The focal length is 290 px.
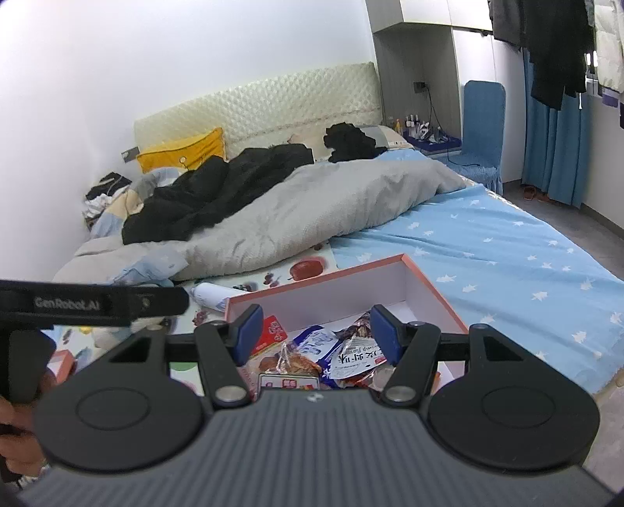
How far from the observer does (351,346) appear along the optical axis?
18.19 inches

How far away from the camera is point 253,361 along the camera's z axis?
1.432 feet

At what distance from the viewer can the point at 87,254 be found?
934 millimetres

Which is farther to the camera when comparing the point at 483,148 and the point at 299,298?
the point at 483,148

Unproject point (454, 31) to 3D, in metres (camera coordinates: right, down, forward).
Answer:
(0.871, -1.344, 1.329)

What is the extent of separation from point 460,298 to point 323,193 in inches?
19.84

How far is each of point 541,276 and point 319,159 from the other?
1.29 metres

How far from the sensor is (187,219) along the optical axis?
82.8 centimetres

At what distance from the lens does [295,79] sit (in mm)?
1765

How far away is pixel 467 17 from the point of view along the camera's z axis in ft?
4.15

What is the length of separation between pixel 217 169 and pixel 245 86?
1.09 meters

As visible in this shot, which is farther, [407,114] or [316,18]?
[407,114]

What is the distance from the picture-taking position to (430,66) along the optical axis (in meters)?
1.71

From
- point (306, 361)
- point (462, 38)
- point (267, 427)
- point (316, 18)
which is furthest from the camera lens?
point (316, 18)

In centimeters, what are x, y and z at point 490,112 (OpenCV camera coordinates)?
(102.7, -77.2, 136.9)

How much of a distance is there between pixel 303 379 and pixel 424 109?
7.103ft

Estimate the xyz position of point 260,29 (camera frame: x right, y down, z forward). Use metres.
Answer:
(-0.404, -1.490, 1.602)

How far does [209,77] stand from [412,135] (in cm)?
153.1

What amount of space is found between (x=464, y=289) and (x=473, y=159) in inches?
55.47

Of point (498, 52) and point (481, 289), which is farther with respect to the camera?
point (498, 52)

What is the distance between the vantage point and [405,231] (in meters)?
0.78

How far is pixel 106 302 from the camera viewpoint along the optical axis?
117 millimetres

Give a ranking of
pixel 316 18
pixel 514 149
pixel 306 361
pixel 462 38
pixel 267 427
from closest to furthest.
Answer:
pixel 267 427 → pixel 306 361 → pixel 462 38 → pixel 316 18 → pixel 514 149
